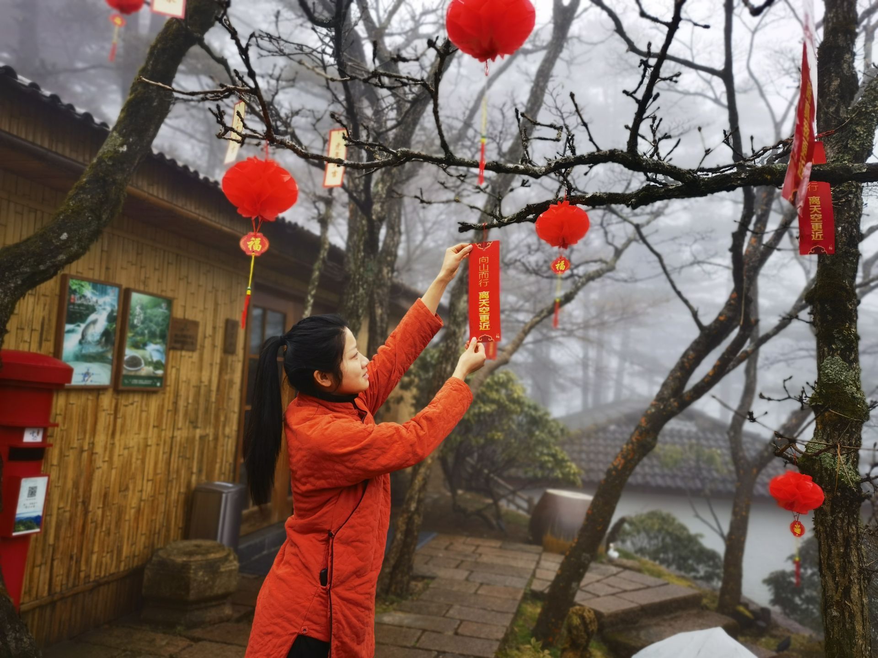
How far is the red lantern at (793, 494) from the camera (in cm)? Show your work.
Edge pixels: (769, 492), (823, 492)
Real size ≈ 27.0 cm
Apparent size = 823 - 769 = 54 px
Focal length ≈ 600 px
Depth = focal length · real size / apparent size = 600 · 27.0 / 54 = 300.0 cm
